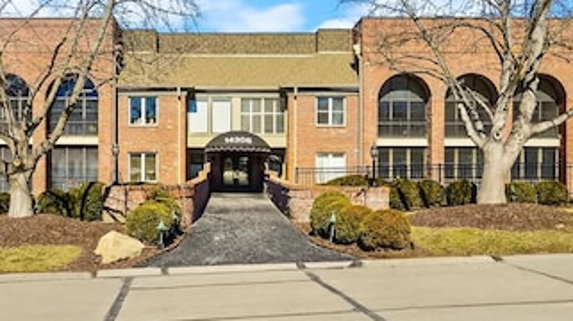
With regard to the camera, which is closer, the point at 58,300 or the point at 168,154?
the point at 58,300

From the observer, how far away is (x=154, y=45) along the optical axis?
3807 cm

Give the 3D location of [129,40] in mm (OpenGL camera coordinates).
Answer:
(-4249, 3253, -17592)

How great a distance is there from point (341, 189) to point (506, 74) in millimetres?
5262

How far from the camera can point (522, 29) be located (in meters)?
24.4

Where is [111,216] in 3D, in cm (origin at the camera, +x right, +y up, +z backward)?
(-498, -159, -1857)

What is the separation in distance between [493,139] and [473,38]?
1784cm

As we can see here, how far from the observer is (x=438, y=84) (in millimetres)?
35128

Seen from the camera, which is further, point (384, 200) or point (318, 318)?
point (384, 200)

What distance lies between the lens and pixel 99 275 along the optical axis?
447 inches

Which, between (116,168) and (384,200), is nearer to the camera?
(384,200)

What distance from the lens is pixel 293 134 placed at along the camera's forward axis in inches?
1351

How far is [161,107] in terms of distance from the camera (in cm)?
3386

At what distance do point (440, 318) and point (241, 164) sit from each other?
3148 cm

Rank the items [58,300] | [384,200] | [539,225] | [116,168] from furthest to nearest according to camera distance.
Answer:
[116,168] → [384,200] → [539,225] → [58,300]

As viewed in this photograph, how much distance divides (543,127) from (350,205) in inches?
238

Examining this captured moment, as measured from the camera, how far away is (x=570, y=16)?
1701 cm

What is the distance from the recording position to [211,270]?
11.8m

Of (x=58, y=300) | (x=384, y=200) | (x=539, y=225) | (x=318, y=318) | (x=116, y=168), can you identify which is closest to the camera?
(x=318, y=318)

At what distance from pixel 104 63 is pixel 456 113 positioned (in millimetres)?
18444

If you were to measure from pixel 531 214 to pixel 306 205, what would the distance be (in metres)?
6.53

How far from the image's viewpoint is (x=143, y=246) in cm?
1363

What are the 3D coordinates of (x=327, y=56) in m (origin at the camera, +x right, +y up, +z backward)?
(2.39, 6.17, -39.06)
